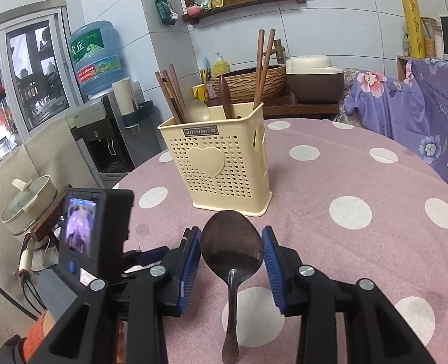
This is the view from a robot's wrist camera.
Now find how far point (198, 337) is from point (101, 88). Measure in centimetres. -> 109.9
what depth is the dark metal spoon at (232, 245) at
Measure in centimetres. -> 12.4
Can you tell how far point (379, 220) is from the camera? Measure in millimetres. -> 231
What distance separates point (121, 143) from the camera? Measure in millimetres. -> 920
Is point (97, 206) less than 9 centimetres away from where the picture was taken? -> No
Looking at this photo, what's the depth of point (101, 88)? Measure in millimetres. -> 838
